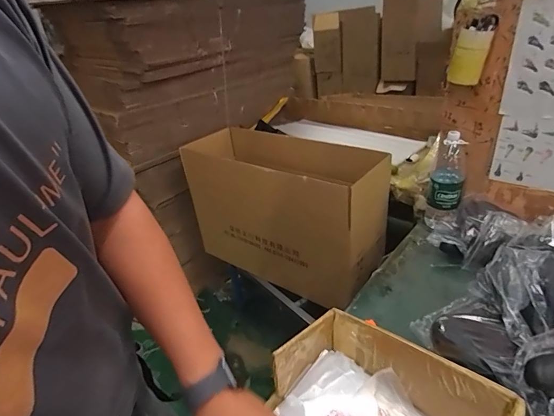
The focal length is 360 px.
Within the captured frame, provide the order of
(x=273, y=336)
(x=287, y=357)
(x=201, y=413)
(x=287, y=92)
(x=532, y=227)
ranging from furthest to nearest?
(x=287, y=92)
(x=273, y=336)
(x=532, y=227)
(x=287, y=357)
(x=201, y=413)

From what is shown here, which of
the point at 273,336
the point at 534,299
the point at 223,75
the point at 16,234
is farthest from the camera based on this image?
the point at 273,336

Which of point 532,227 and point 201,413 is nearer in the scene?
point 201,413

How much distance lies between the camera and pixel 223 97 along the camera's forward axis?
1793 mm

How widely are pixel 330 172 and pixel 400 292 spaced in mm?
547

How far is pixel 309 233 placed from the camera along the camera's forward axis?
1281mm

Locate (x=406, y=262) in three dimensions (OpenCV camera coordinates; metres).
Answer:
(0.387, 0.164, 1.089)

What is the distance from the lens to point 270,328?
1.940m

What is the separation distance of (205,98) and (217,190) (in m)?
0.503

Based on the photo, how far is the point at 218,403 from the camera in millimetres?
388

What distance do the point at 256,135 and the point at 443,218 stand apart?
870 mm

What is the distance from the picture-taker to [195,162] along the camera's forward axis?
152.3 cm

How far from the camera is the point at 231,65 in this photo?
1.743 metres

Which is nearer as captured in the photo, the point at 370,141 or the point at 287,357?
the point at 287,357

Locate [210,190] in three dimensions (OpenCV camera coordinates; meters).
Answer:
(-0.284, -0.075, 1.555)

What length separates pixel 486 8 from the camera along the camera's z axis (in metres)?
0.967

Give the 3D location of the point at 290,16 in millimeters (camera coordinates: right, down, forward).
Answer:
(67, -950, 1800)

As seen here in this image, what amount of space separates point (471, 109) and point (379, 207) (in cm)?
42.3

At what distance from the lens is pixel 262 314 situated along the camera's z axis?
1.974m

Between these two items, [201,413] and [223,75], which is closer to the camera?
[201,413]

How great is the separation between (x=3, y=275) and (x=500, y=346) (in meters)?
0.778

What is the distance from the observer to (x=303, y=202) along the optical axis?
4.087 ft

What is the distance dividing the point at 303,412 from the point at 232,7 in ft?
5.278
